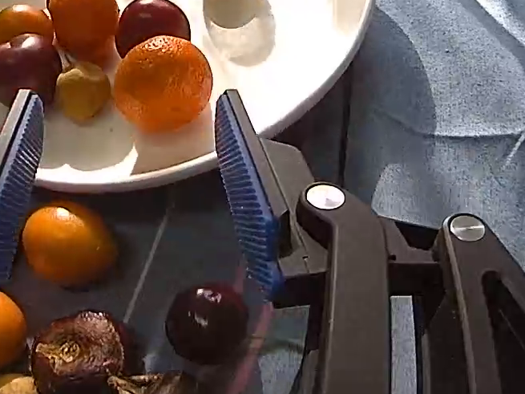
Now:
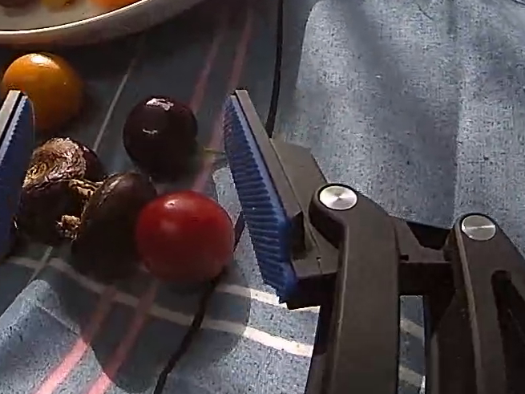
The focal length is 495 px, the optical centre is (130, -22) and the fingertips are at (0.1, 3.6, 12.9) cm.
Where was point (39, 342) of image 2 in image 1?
out of view
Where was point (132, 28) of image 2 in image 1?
[174, 181]
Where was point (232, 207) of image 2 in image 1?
out of view
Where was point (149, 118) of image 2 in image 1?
[196, 307]
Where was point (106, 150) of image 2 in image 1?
[141, 319]
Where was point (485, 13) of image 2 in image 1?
out of view
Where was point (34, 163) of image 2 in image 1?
[66, 340]
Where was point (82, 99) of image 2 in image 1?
[115, 258]
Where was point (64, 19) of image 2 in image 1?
[91, 150]
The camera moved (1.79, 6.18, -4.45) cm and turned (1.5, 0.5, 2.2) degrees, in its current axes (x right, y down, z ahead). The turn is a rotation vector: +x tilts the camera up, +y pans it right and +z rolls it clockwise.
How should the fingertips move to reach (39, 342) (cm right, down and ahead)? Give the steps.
In image 1: out of view, so can't triangulate
Depth by eye ≈ 12.6 cm
Right of the camera ≈ -3.0 cm
Down from the camera ≈ 11.7 cm
Offset = (right, down, depth) − fingertips = (-3.0, 11.7, 12.6) − (0.1, 3.6, 12.9) = (-3.1, 8.1, -0.3) cm
Would closing now pinch that exact spot? no
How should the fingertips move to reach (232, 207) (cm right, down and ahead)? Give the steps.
In image 1: out of view, so can't triangulate
Depth by eye ≈ 15.7 cm
Right of the camera ≈ 3.5 cm
Down from the camera ≈ 8.0 cm
Offset = (right, down, depth) − fingertips = (3.5, 8.0, 15.7) − (0.1, 3.6, 12.9) = (3.4, 4.4, 2.8) cm
Would closing now pinch that exact spot? no
